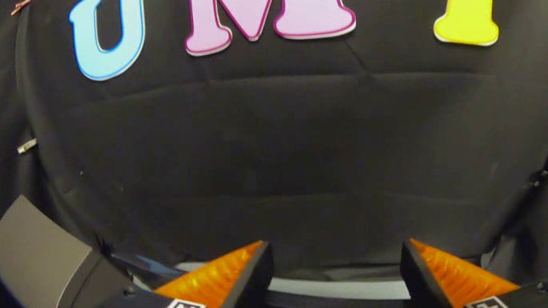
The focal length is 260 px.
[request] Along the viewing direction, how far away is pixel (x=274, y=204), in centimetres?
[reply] 72
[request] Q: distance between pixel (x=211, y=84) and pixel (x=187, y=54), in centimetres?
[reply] 10
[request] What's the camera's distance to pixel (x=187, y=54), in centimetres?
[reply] 52
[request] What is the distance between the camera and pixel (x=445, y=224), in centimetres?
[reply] 66
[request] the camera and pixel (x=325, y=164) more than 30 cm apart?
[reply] yes
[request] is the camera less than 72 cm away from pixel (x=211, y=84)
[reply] yes
